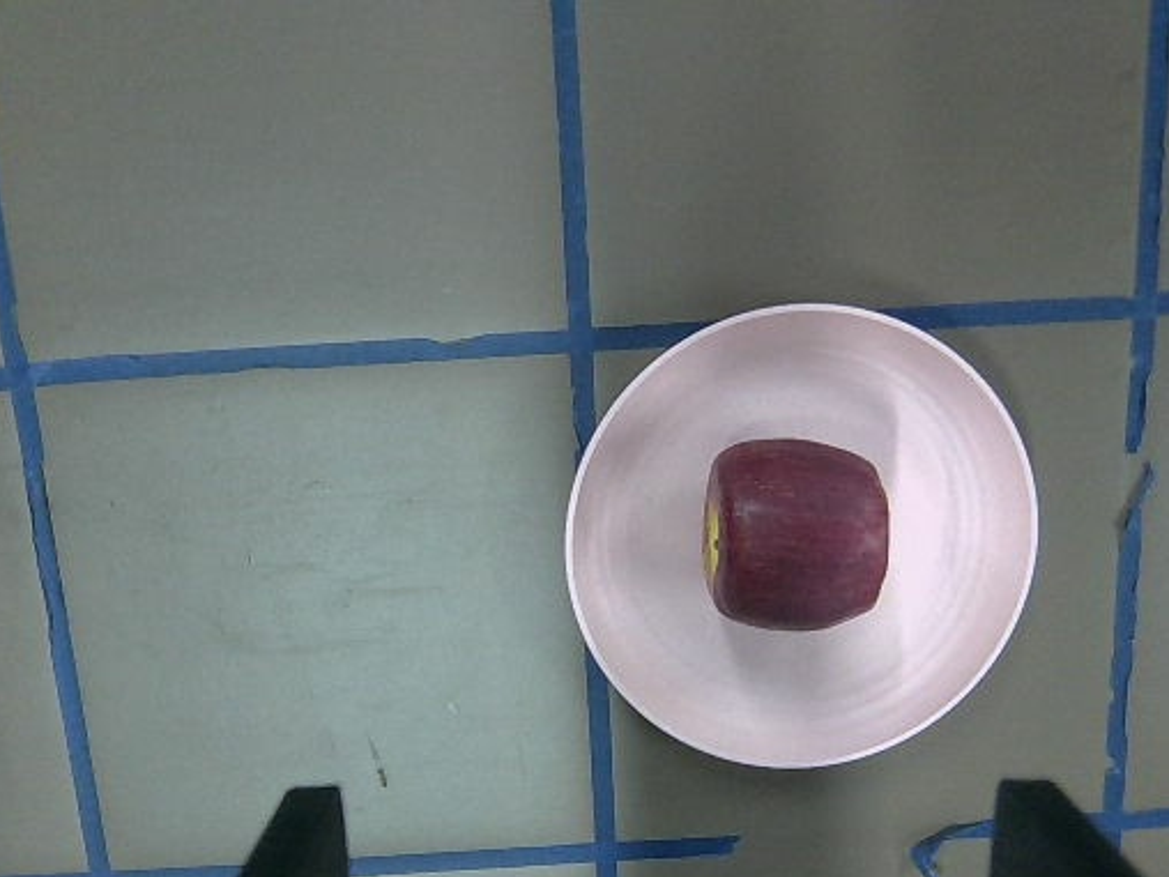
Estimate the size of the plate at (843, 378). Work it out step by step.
Actual span ≈ 19.7 cm
Opposite edges: (567, 536), (1036, 536)
Apparent span = 1036 - 567 = 469 px
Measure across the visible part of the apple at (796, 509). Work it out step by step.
Actual span ≈ 7.2 cm
Opposite edges: (796, 440), (796, 629)
Apparent span = 629 - 440 = 189 px
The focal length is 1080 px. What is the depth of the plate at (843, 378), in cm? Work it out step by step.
Distance = focal length × actual span / apparent span = 1080 × 19.7 / 469 = 45.4 cm
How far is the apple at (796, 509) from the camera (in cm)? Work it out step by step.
Distance = focal length × actual span / apparent span = 1080 × 7.2 / 189 = 41.1 cm
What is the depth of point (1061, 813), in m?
0.13
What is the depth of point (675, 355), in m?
0.43
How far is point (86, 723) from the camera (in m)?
0.49
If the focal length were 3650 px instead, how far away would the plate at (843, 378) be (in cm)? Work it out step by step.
Distance = focal length × actual span / apparent span = 3650 × 19.7 / 469 = 153.3 cm
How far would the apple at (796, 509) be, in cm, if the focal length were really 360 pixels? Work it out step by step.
Distance = focal length × actual span / apparent span = 360 × 7.2 / 189 = 13.7 cm
